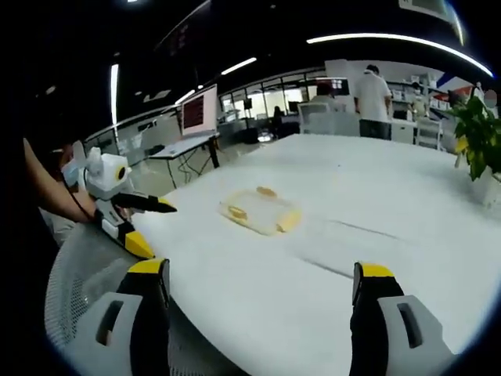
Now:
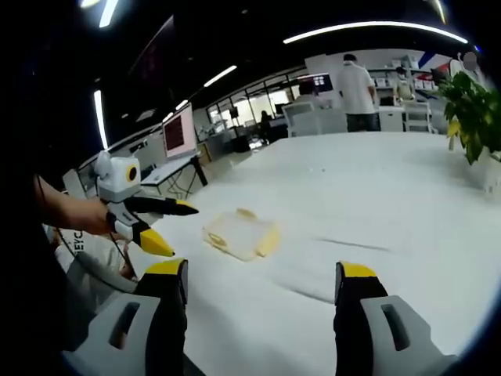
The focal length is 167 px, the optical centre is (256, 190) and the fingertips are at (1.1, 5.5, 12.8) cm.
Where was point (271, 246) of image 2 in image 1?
[291, 223]
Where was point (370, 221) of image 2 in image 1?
[384, 214]
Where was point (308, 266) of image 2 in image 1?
[328, 245]
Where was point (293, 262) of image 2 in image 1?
[314, 239]
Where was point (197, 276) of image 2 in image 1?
[214, 245]
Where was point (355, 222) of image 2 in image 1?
[370, 213]
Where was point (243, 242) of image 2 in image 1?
[263, 217]
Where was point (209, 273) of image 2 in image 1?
[226, 243]
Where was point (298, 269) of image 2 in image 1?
[318, 246]
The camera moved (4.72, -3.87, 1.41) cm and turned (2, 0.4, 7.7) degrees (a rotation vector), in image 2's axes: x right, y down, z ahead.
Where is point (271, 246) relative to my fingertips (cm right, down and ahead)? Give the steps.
In image 1: (291, 223)
Lens distortion: small
Without the rotation = (291, 223) rotated by (-2, -0.4, -7.7) degrees = (295, 224)
Disparity in x = 295 - 271 = 24 px
Pixels from centre = 295 - 256 = 39 px
Depth = (focal length * move right - pixels from centre * move ahead) / disparity = (167 * 4.72 - 39 * 1.41) / 24 = (788.24 - 54.99) / 24 = 733.25 / 24 = 30.6 cm
Right of the camera ~ 2.7 cm
Down from the camera ~ 10.5 cm
From the fingertips = (right, down, depth) - fingertips = (2.7, 10.5, 30.6) - (1.1, 5.5, 12.8) = (1.6, 5.0, 17.8) cm
Between the fingers? no
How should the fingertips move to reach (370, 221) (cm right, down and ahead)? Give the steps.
In image 1: (384, 214)
Lens distortion: too large to triangulate
Depth ~ 26.3 cm
Right of the camera ~ 21.9 cm
Down from the camera ~ 5.8 cm
From the fingertips = (right, down, depth) - fingertips = (21.9, 5.8, 26.3) - (1.1, 5.5, 12.8) = (20.8, 0.3, 13.5) cm
Between the fingers? no
